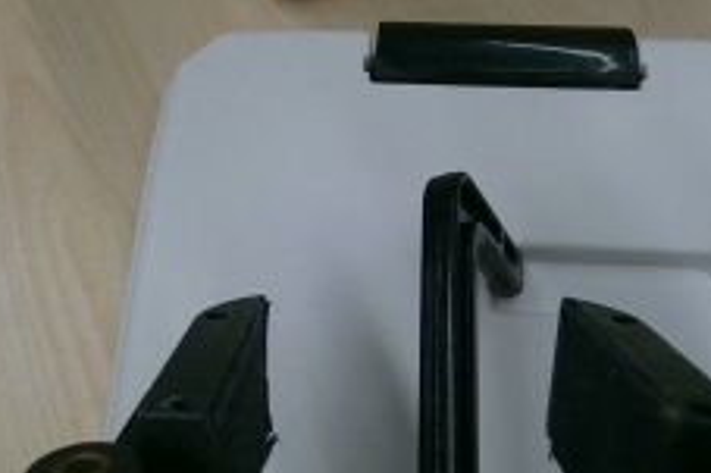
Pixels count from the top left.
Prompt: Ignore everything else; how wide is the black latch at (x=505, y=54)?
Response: 17 mm.

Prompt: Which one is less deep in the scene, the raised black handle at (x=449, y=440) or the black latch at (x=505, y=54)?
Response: The raised black handle.

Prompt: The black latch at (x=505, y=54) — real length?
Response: 70 mm.

